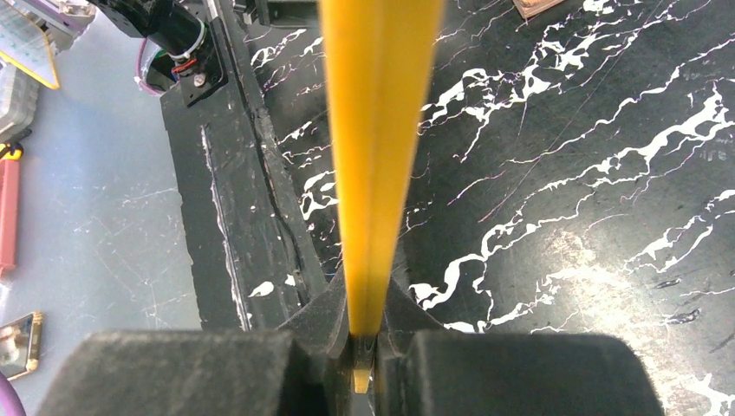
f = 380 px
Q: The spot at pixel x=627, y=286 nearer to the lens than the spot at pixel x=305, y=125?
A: Yes
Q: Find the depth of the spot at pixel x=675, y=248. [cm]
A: 24.7 centimetres
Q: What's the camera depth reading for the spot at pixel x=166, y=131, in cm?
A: 50.5 centimetres
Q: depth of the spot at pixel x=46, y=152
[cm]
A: 62.7 centimetres
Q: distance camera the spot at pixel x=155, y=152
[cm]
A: 50.3 centimetres
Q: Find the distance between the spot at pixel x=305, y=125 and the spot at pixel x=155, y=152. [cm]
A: 23.9 centimetres
